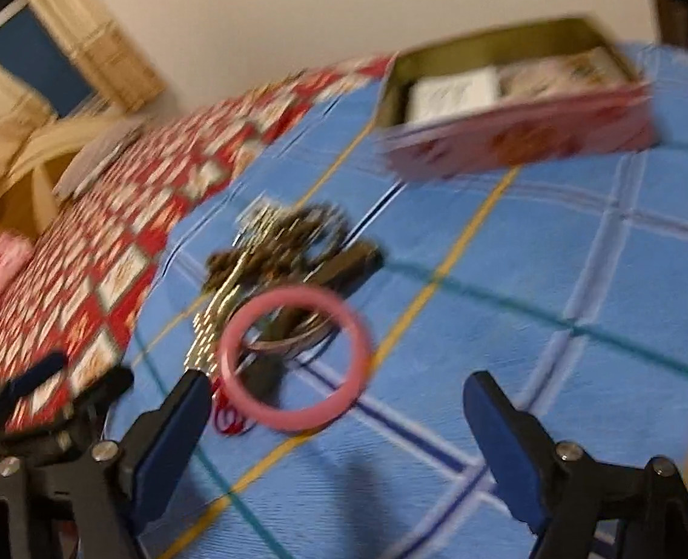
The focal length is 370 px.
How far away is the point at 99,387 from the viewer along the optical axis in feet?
0.516

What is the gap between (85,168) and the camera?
1.484m

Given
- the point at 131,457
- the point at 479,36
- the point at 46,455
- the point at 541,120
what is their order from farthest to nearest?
the point at 479,36 > the point at 541,120 > the point at 46,455 > the point at 131,457

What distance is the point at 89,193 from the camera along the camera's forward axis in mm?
1338

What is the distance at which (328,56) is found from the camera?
4.992 ft

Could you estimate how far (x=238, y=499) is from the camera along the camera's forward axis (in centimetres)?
15.5

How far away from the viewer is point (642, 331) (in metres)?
0.121

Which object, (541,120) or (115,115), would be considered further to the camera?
(115,115)

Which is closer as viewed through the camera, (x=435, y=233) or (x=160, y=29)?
(x=435, y=233)

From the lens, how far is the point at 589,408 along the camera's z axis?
0.384 ft

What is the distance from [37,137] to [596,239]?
2.352m

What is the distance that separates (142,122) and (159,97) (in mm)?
499

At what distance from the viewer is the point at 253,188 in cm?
34.8

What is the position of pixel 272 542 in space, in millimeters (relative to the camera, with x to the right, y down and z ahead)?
(-31, 119, 134)

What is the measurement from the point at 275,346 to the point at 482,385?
0.133 meters

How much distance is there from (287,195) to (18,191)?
2.082m

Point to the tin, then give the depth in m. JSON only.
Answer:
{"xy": [520, 130], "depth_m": 0.200}

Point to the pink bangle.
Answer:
(293, 357)

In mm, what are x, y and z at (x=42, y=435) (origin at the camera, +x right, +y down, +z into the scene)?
(-141, 74, 120)
